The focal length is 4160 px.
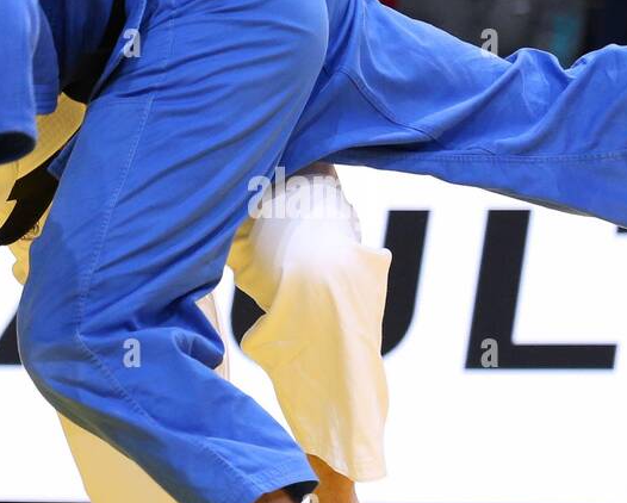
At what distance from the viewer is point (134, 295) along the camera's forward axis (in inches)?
241

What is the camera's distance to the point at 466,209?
11196mm

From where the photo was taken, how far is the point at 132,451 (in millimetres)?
6129

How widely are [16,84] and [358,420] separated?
4.69ft

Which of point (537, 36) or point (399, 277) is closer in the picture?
point (399, 277)

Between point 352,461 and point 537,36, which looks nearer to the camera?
point 352,461

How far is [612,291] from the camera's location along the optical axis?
1089cm

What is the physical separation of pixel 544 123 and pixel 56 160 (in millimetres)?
814

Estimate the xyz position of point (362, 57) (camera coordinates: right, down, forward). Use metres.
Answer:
(0.08, -0.32, 6.98)

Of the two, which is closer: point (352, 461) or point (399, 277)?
point (352, 461)

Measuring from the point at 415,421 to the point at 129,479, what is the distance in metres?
4.38

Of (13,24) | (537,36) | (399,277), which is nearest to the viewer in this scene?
(13,24)

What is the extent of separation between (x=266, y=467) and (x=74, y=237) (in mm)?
454

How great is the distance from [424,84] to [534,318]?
13.0 feet

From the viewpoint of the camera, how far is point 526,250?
11039 millimetres

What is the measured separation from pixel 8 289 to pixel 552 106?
15.1ft

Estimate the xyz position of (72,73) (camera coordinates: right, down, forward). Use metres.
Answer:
(-0.38, -0.28, 6.54)

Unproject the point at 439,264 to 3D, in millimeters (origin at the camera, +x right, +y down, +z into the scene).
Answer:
(336, 33, 11125)

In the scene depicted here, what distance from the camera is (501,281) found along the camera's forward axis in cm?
1102

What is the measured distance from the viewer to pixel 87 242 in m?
6.14

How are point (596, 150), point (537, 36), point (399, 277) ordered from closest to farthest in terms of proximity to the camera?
point (596, 150)
point (399, 277)
point (537, 36)

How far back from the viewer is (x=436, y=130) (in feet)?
22.6

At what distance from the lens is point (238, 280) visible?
23.7 ft
